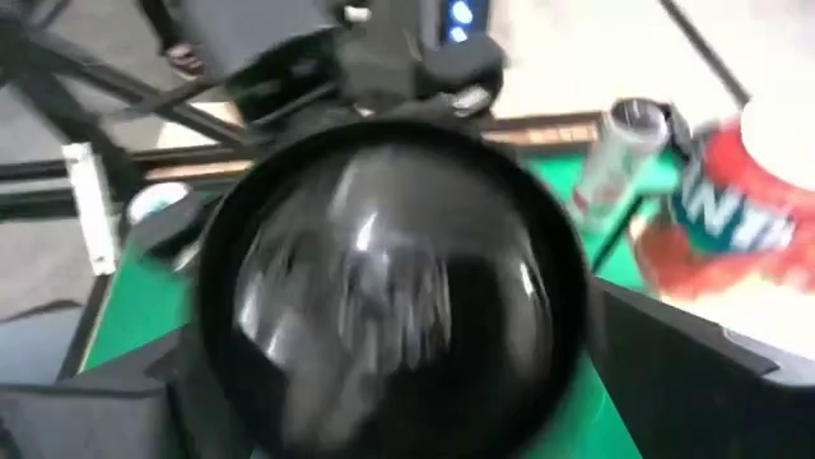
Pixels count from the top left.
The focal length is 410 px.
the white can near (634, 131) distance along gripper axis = 27.7 cm
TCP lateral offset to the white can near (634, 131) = 19.4 cm to the right
